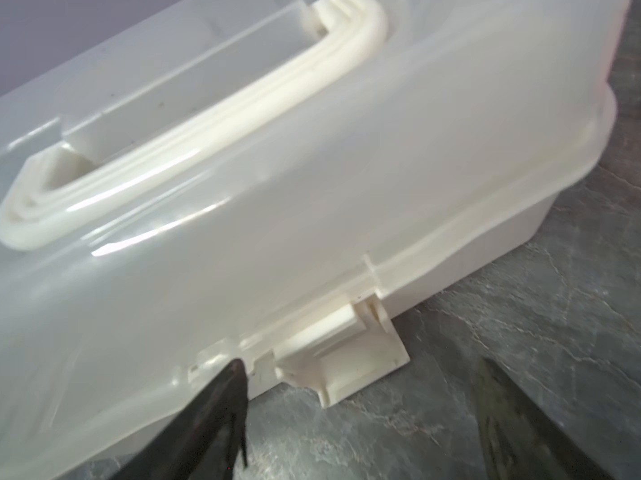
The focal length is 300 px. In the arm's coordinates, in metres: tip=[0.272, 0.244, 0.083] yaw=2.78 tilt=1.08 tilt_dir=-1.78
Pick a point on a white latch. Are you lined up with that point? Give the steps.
White latch: at (357, 359)
Going straight down, the gripper lands at: (396, 400)
Gap right in the image ≈ -0.018 m
Gap up in the image ≈ 0.016 m
Image right, in the arm's axes = (cos(yaw), sin(yaw)) = (cos(2.78), sin(2.78)) = (-0.935, 0.354)
Image up, in the arm's axes = (-sin(yaw), cos(yaw)) = (-0.354, -0.935)
Move = gap right × image right + gap up × image up = -0.018 × (-0.935, 0.354) + 0.016 × (-0.354, -0.935) = (0.011, -0.021) m
Target = tip + move = (0.272, 0.244) + (0.011, -0.021) = (0.283, 0.223) m
Distance to move = √(0.011² + (-0.021)²) = 0.024 m
Lined up (within 0.02 m)? 0.024 ≥ 0.02, so no
